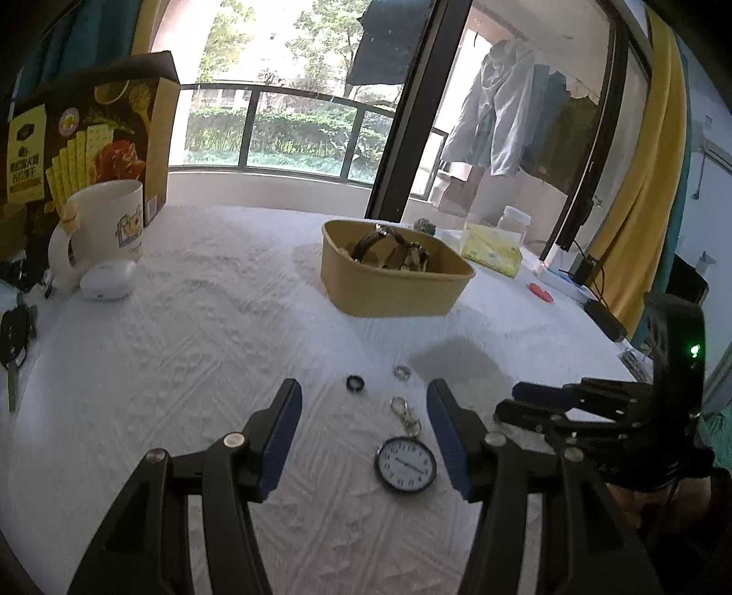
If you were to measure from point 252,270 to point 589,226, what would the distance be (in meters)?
1.40

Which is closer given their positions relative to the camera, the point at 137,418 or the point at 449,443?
the point at 449,443

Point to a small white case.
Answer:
(107,285)

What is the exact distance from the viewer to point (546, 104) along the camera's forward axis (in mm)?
933

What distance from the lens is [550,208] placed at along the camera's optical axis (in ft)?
5.25

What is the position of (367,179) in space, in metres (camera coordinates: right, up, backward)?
(0.042, 1.044, -2.026)

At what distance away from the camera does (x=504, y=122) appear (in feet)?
3.49

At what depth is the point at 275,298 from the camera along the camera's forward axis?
257 mm

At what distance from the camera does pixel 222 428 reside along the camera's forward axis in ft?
0.47

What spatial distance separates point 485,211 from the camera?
7.412 ft

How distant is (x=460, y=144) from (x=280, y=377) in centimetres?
172.7

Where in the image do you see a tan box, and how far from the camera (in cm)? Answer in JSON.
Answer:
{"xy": [395, 281], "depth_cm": 24.9}

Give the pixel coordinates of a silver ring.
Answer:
[402,372]

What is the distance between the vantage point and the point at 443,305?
11.64 inches

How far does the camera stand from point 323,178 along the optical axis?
1.86m

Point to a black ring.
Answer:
(355, 383)

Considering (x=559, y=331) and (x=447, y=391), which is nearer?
(x=447, y=391)

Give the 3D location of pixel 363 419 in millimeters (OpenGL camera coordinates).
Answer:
(1, -70, -178)

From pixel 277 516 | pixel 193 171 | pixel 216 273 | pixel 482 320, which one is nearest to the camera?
pixel 277 516

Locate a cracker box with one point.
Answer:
(89, 132)

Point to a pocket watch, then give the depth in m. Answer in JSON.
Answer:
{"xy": [405, 464], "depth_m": 0.149}

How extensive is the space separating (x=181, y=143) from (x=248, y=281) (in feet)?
6.41

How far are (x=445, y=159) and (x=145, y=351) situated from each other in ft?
5.90
